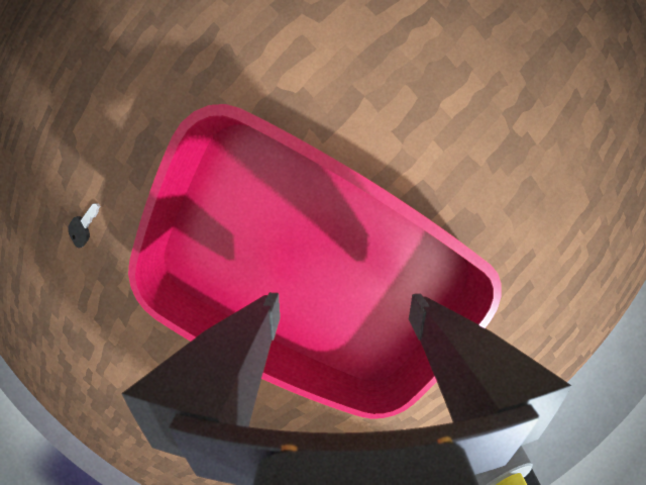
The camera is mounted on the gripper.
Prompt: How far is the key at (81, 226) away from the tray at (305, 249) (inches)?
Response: 6.5 in

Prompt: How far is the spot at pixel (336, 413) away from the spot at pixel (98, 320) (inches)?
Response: 8.4 in

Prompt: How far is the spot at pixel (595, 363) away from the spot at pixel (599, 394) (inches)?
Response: 24.2 in

